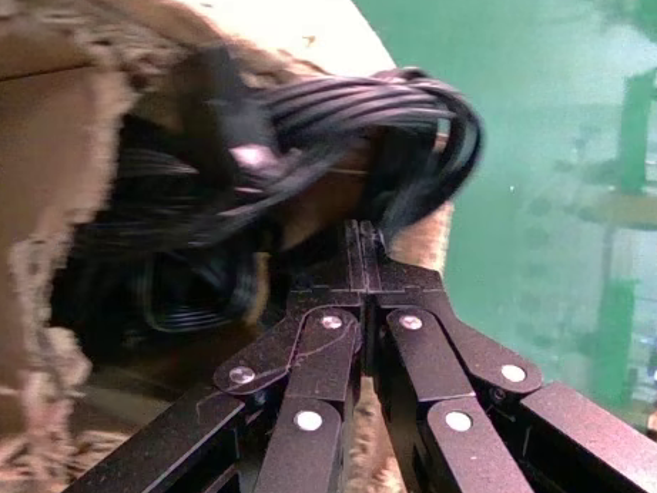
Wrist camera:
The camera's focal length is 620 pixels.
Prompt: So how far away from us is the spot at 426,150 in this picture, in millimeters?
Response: 152

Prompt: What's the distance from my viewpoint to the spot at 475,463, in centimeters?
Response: 8.3

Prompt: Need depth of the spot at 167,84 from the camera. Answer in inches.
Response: 4.7

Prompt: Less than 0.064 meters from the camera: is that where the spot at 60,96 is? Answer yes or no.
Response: No.

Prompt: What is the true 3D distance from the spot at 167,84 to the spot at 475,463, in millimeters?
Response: 86

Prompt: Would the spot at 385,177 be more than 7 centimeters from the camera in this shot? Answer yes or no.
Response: Yes.

